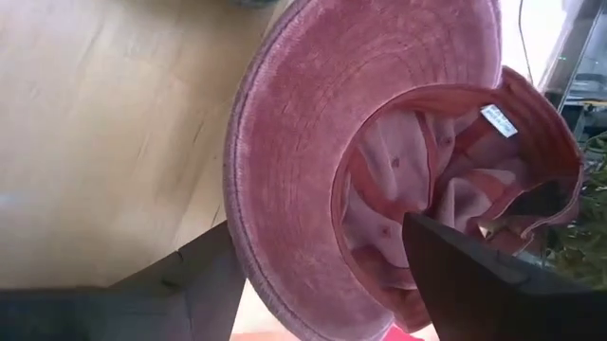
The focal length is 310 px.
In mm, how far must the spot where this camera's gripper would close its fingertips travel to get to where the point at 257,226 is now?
32

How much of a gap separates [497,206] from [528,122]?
6.5cm

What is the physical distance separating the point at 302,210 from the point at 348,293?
1.70 inches

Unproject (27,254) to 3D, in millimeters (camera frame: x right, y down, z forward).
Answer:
(-86, 26, 96)

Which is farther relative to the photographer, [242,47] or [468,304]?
[242,47]

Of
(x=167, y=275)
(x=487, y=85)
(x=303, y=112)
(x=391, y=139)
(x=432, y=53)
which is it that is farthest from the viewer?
(x=391, y=139)

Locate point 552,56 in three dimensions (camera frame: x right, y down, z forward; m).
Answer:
(0.307, -0.142, 0.372)

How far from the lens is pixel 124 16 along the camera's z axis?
9.6 cm

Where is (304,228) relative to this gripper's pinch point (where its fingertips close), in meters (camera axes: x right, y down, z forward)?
(-0.009, 0.003, 0.008)

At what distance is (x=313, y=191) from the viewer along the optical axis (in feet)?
0.41

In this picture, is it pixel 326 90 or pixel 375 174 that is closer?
pixel 326 90

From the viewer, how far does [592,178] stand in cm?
19.2

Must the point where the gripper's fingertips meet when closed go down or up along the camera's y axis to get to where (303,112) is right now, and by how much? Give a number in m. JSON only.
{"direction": "up", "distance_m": 0.039}

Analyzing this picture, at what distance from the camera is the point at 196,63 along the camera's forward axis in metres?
0.11

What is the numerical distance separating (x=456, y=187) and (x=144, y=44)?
8.28 inches

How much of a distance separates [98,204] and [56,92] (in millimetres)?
38

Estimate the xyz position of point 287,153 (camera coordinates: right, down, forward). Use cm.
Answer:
(-0.5, -0.6, 10.4)

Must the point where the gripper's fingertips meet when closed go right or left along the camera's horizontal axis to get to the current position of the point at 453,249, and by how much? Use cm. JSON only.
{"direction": "right", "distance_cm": 2.8}

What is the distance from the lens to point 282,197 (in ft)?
0.34

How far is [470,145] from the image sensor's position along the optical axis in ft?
0.78

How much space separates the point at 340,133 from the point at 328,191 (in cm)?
2.6

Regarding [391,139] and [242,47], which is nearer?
[242,47]

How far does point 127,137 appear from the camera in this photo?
10.5 cm

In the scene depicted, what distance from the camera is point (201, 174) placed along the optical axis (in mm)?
126

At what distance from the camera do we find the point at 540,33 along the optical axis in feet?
1.06

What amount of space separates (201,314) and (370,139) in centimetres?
13.7

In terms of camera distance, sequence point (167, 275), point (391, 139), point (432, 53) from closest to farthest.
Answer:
point (167, 275) < point (432, 53) < point (391, 139)
